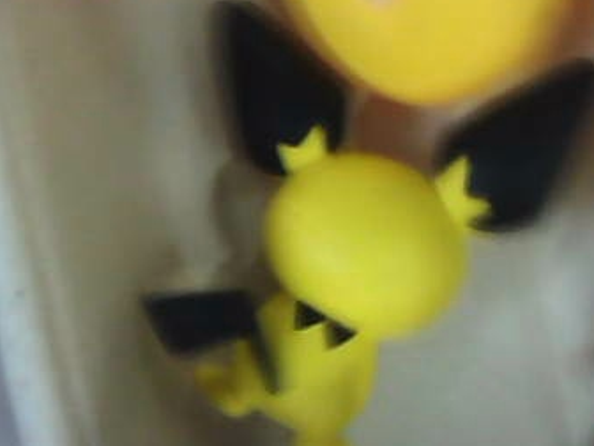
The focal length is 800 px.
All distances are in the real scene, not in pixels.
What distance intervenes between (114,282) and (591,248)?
0.09 metres

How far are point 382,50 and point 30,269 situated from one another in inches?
2.30

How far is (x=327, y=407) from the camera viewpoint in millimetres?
127

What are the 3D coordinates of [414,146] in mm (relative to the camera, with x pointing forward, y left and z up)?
(149, -22, 14)

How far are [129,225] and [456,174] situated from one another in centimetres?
5.3

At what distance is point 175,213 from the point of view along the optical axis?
14.7cm

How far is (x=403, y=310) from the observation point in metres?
0.12

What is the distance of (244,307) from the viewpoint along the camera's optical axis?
0.12 metres

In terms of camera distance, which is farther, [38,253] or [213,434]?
[213,434]

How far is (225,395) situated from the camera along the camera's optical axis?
0.413ft

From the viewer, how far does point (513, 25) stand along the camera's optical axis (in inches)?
4.61

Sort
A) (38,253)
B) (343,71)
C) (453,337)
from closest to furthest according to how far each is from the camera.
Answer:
(38,253) < (343,71) < (453,337)

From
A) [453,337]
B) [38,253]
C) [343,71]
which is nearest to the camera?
[38,253]

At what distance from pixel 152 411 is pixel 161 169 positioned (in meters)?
0.04

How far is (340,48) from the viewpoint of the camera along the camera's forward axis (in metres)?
0.12

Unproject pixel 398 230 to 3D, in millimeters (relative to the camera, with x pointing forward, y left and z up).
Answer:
(118, -15, -1)

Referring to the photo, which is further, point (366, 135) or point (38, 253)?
point (366, 135)

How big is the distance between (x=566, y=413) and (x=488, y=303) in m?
0.03

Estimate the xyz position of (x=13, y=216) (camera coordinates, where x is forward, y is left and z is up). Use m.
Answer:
(0.108, 0.037, 0.001)

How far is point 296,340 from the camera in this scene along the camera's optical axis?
122mm

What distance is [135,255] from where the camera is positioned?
0.436 feet
